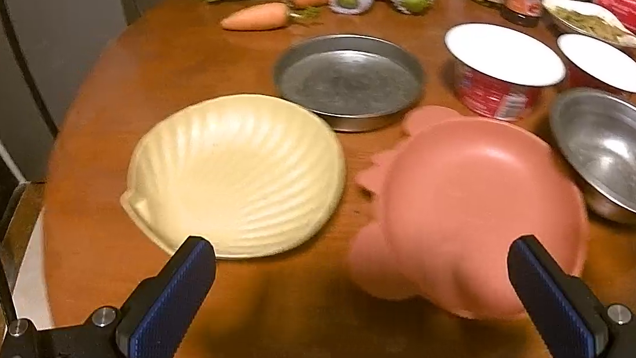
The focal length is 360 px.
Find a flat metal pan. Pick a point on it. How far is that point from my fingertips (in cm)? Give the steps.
Where the fingertips would meet: pixel (363, 229), depth ~ 13.1 cm
Flat metal pan: pixel (349, 82), depth ~ 33.6 cm
Ahead = object depth - fingertip depth = 33.6 - 13.1 = 20.5 cm
Right of the fingertips ~ -1.4 cm
Down from the fingertips ~ -8.6 cm
Total distance = sqrt(ahead**2 + right**2 + down**2) = sqrt(20.5**2 + (-1.4)**2 + (-8.6)**2) = 22.3 cm
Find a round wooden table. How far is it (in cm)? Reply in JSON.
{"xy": [95, 253], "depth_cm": 18.5}
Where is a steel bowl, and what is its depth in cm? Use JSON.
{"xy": [620, 151], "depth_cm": 26.8}
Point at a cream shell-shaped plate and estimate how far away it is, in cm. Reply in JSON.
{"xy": [237, 174], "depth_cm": 24.1}
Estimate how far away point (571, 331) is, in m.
0.065
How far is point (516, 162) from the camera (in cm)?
24.6
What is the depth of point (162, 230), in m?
0.194
